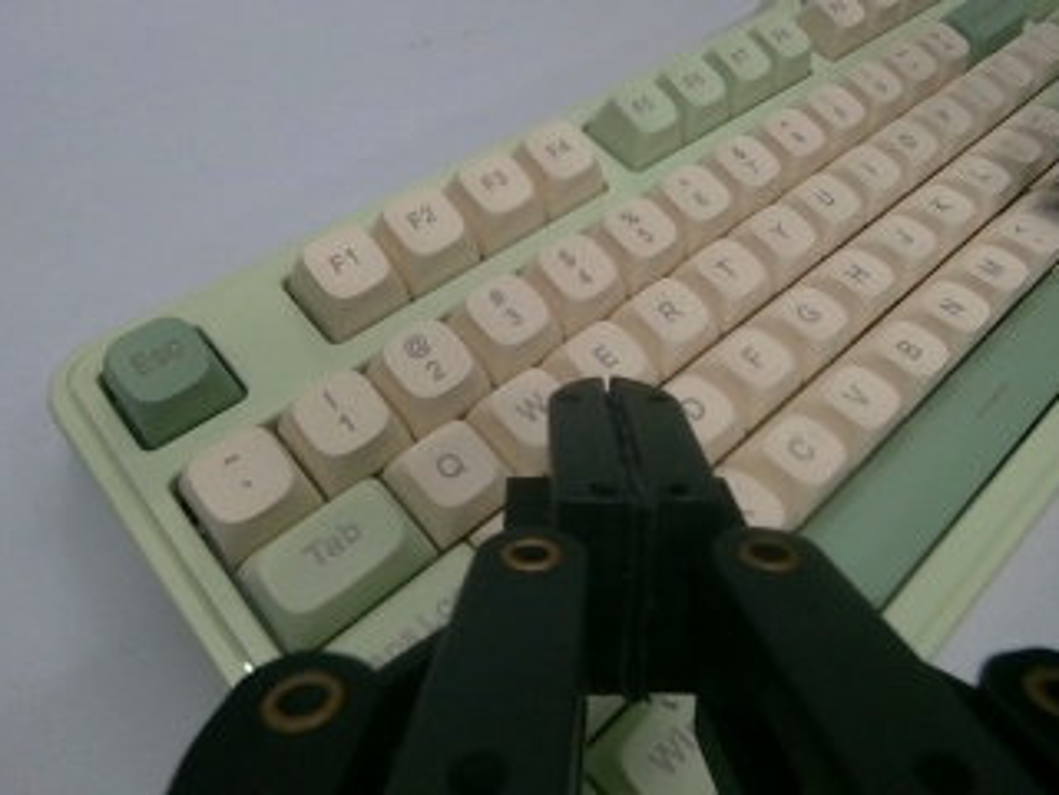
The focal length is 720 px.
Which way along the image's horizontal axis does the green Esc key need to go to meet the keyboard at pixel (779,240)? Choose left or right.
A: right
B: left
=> A: right
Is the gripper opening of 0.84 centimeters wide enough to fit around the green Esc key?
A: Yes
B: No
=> B: No
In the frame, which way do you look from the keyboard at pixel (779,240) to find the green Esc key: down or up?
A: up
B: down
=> B: down
